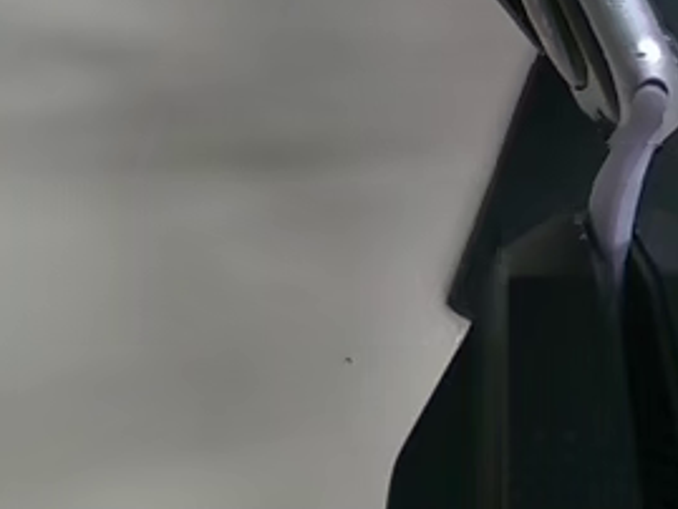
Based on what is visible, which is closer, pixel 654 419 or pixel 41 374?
pixel 654 419

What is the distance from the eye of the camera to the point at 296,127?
0.197 meters

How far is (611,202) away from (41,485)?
103 millimetres

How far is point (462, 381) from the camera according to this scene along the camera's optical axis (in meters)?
0.074

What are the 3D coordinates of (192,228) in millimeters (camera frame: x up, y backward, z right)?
(5, -179, -25)

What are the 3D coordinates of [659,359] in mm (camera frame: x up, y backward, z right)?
(-8, -69, 23)

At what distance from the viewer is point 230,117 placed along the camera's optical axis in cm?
19.0

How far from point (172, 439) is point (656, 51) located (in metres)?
0.107

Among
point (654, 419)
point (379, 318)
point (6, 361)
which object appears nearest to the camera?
point (654, 419)

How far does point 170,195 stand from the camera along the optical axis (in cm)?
17.8

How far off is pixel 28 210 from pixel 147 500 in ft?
0.160

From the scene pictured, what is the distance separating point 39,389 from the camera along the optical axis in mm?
158

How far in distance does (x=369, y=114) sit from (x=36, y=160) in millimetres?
68

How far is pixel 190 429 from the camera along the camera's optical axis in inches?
6.57

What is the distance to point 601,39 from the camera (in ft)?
0.286

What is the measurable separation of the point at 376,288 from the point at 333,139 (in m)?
0.031

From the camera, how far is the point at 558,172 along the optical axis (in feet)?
0.717

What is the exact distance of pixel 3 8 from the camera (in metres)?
0.175

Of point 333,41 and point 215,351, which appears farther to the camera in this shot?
point 333,41

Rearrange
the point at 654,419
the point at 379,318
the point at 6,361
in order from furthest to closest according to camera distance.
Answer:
the point at 379,318 → the point at 6,361 → the point at 654,419

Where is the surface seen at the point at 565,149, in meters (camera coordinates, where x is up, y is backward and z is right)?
(0.024, -0.222, 0.052)
